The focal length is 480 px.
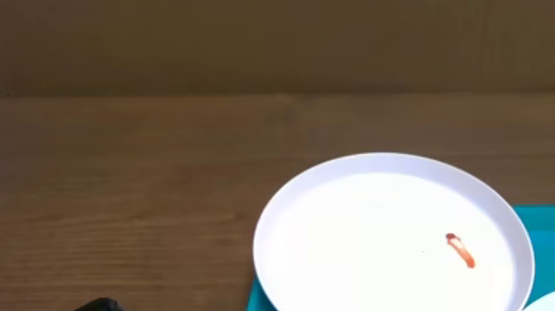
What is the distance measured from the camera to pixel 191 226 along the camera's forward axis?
0.394 metres

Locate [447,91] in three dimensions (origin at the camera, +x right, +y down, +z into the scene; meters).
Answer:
(0.218, -0.083, 0.589)

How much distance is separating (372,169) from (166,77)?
361mm

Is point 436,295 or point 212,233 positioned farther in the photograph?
point 212,233

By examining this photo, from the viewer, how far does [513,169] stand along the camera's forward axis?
0.422 m

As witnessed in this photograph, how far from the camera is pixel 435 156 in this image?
1.491 ft

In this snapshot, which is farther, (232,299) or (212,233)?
(212,233)

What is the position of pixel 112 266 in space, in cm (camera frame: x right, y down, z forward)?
(-11.6, 7.9, 36.4)

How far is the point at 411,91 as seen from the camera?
605 mm

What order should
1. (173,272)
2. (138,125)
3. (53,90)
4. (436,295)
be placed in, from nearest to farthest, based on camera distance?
(436,295)
(173,272)
(138,125)
(53,90)

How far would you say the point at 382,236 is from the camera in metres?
0.349

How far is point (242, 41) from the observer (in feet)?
1.977

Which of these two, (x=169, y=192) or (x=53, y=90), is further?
(x=53, y=90)

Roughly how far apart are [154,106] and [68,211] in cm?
20.6

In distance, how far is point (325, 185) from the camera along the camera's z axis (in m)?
0.368

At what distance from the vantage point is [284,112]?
56.6 cm

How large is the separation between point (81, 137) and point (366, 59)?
33.6 centimetres

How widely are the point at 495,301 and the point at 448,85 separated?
371 millimetres

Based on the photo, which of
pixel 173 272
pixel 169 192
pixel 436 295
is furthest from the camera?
pixel 169 192

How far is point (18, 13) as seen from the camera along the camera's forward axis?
0.626 meters

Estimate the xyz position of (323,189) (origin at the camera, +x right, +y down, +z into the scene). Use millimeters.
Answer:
(36, 26, 366)

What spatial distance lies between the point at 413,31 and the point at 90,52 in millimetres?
403

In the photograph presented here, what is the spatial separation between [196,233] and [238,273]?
59mm
